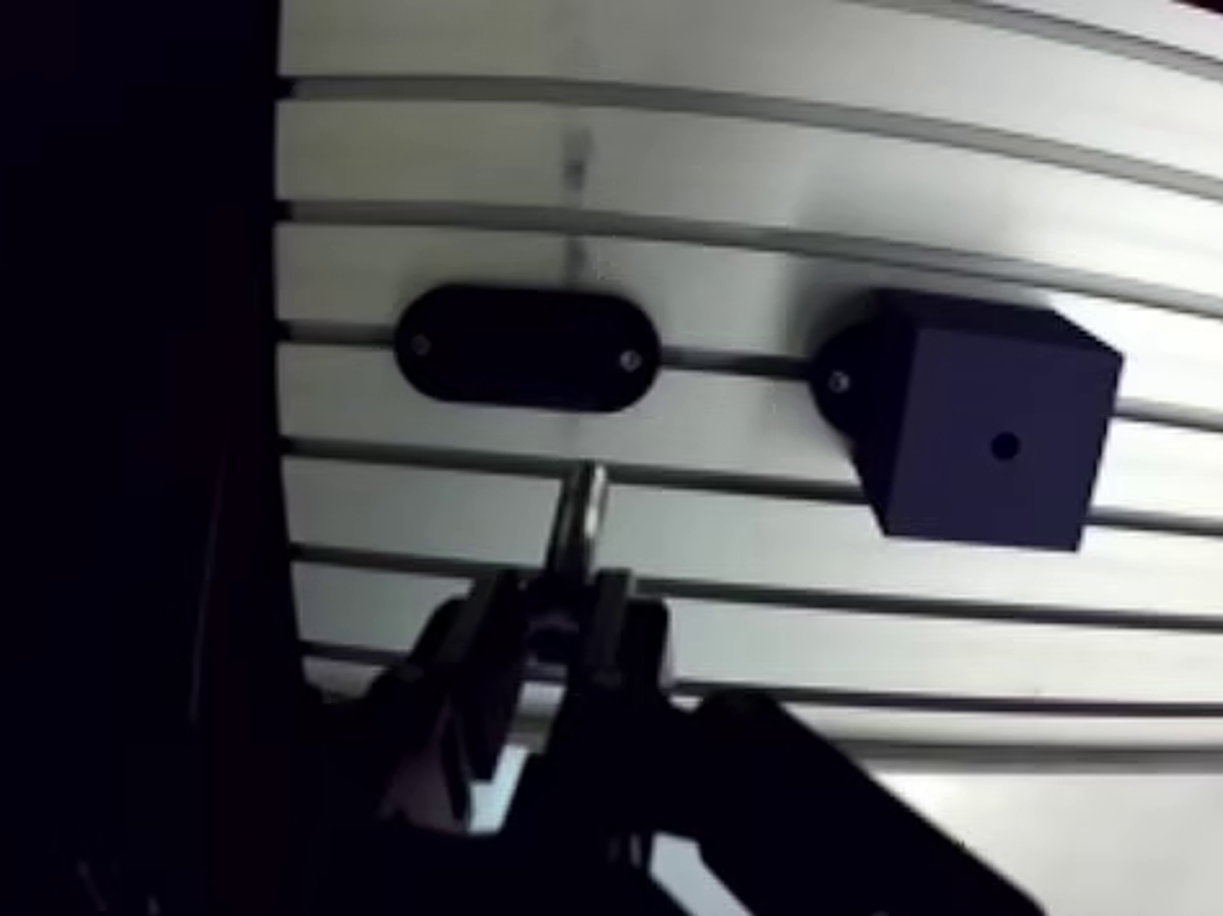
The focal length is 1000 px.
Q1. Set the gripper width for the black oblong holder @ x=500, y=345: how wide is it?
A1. 0.043 m.

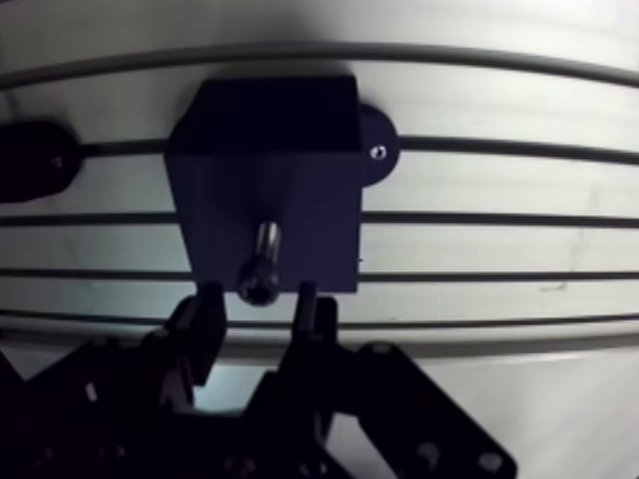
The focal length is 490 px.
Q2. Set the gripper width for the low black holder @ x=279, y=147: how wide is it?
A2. 0.073 m.

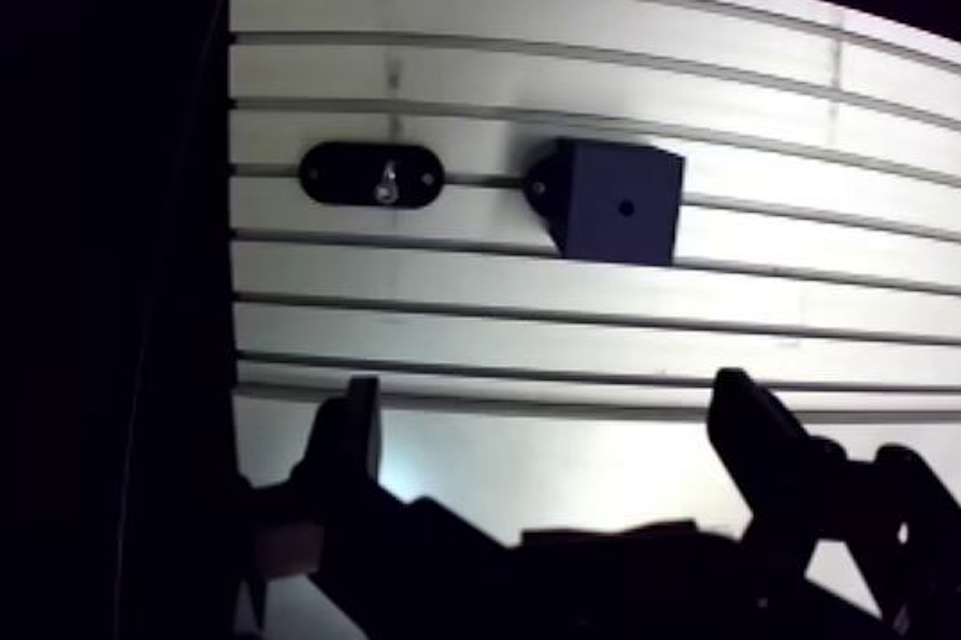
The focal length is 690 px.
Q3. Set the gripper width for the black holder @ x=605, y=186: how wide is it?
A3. 0.075 m.

